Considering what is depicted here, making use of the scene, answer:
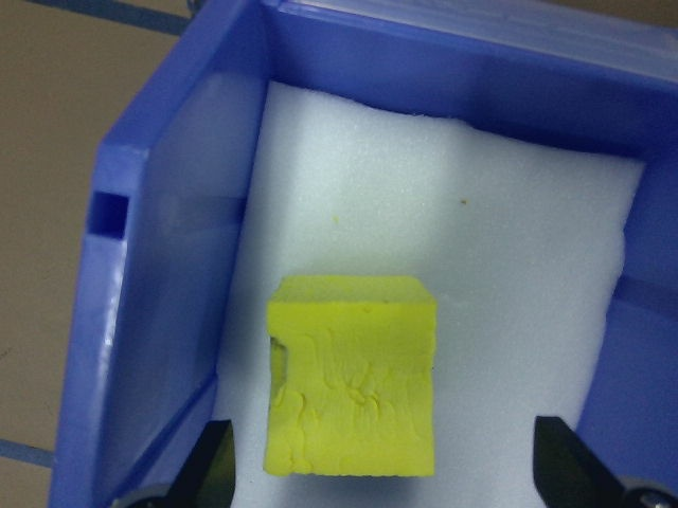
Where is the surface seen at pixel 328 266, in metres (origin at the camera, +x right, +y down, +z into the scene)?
(-0.006, 0.005, 0.219)

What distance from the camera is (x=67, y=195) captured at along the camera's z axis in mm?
253

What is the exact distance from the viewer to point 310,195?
216 mm

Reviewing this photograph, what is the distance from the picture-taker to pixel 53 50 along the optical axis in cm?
24.6

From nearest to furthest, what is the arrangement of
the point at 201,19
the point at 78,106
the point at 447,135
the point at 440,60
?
the point at 201,19 < the point at 440,60 < the point at 447,135 < the point at 78,106

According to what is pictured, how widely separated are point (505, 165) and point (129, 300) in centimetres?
16.3

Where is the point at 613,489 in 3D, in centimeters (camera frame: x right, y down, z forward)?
(5.9, 5.1, 10.6)

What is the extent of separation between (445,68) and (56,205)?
20.4 cm

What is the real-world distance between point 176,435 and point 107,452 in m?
0.057

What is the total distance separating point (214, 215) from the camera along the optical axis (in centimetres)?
18.2

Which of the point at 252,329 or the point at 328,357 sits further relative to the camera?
the point at 252,329

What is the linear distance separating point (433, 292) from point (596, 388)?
0.278ft

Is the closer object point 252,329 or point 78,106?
point 252,329

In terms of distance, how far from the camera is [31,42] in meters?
0.246

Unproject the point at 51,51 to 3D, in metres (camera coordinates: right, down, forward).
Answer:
(-0.147, -0.102, 0.246)

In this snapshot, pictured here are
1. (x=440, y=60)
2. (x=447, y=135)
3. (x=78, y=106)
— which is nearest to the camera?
(x=440, y=60)

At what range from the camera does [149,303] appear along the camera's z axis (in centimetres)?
13.8

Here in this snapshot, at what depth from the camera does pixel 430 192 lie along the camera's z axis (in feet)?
0.712

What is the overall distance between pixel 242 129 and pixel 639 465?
0.654 ft

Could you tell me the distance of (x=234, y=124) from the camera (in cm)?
18.0

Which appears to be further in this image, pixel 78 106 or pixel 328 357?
pixel 78 106

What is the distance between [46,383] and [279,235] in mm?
161

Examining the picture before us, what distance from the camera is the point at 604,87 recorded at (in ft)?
0.600
